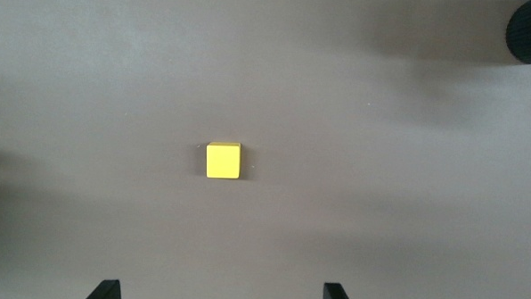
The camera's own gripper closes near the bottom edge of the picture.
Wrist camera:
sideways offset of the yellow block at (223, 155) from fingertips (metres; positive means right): -0.024
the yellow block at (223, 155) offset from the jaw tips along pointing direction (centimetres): 36.7
